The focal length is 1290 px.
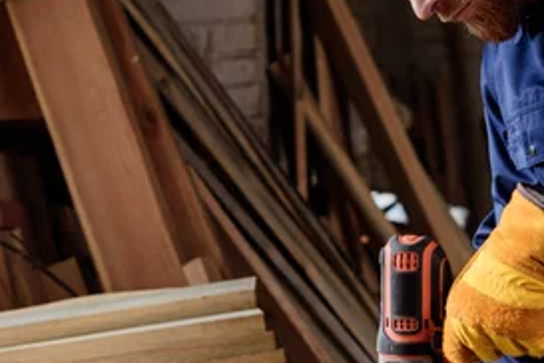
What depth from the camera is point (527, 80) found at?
7.31ft

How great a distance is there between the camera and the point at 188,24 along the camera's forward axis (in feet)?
17.2

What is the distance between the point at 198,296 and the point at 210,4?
232 centimetres

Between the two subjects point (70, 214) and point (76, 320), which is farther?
point (70, 214)

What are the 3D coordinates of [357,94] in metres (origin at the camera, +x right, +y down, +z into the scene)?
(0.35, -0.36, 5.33)

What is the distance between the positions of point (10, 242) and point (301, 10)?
2.00 meters

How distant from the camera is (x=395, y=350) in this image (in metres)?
2.06

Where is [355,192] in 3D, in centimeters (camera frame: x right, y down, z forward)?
(33, 4, 513)

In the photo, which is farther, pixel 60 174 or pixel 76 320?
pixel 60 174

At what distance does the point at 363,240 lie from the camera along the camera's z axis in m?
5.33

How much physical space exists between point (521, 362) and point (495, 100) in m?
0.49

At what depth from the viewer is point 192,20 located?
5242mm

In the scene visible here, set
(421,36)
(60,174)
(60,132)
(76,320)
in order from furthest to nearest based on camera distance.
(421,36) > (60,174) > (60,132) > (76,320)

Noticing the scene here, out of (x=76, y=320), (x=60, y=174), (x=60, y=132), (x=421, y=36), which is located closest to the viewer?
(x=76, y=320)

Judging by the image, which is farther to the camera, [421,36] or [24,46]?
[421,36]

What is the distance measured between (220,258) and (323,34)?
1825 millimetres

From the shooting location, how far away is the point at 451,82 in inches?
376

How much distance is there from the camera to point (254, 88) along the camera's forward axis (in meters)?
5.18

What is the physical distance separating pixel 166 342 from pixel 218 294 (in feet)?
0.55

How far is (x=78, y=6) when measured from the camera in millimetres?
3725

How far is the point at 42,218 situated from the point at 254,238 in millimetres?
684

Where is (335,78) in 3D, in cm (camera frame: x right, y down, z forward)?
(28, -45, 570)

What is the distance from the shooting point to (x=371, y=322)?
4.34 meters
